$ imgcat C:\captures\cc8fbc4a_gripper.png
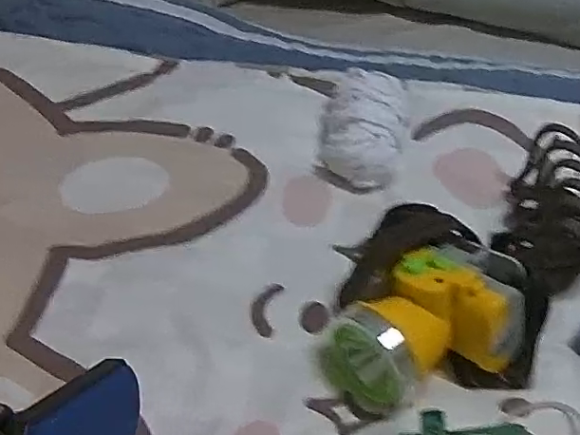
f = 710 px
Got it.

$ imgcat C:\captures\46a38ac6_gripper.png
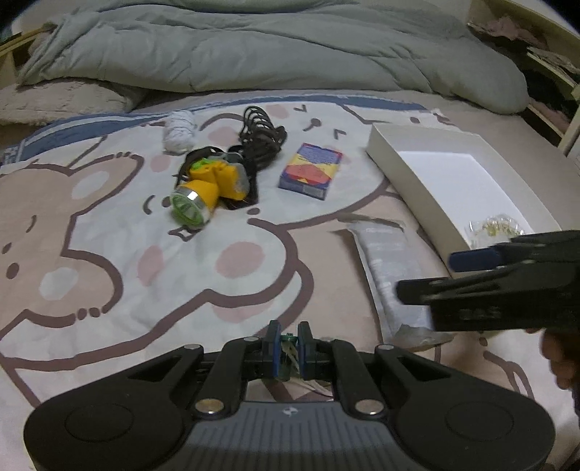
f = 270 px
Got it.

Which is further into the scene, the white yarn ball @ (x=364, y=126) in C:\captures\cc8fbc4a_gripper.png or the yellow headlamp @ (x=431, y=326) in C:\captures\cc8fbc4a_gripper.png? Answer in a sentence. The more distant is the white yarn ball.
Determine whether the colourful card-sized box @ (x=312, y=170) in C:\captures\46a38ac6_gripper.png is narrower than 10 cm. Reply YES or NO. YES
